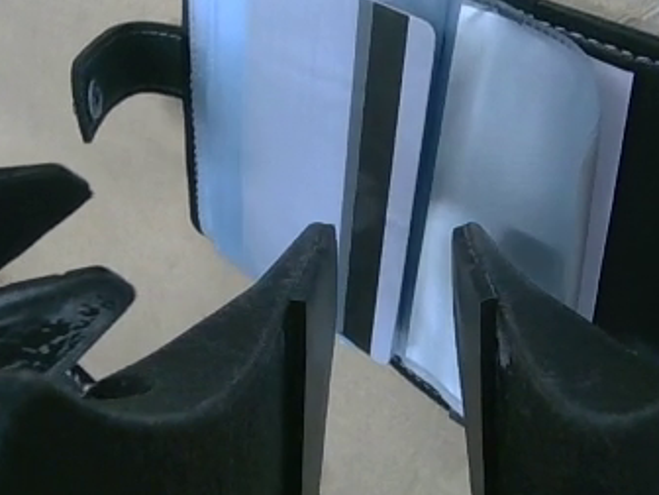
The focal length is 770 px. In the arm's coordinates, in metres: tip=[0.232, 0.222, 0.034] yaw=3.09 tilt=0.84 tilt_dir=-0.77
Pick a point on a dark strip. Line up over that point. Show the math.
Dark strip: pixel (389, 26)
Going straight down, the gripper lands at: (433, 215)
Gap right in the picture ≈ -0.008 m
Gap up in the picture ≈ 0.039 m
Picture right, in the arm's axes = (cos(yaw), sin(yaw)) = (cos(3.09), sin(3.09)) = (-0.999, 0.052)
Picture up, in the arm's axes = (-sin(yaw), cos(yaw)) = (-0.052, -0.999)
Move = gap right · picture right + gap up · picture up = -0.008 · (-0.999, 0.052) + 0.039 · (-0.052, -0.999) = (0.006, -0.039) m
Goal = tip + move = (0.232, 0.222) + (0.006, -0.039) = (0.238, 0.183) m
Length of the move = √(0.006² + (-0.039)²) = 0.039 m
Already lined up (within 0.02 m)? 0.039 ≥ 0.02, so no
